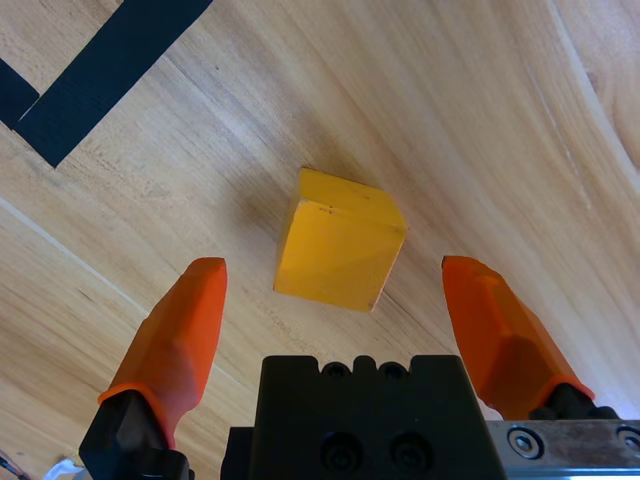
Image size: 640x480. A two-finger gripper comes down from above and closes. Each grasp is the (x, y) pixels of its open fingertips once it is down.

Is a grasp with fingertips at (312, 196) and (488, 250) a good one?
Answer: No

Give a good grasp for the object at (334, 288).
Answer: [[260, 251], [408, 194]]

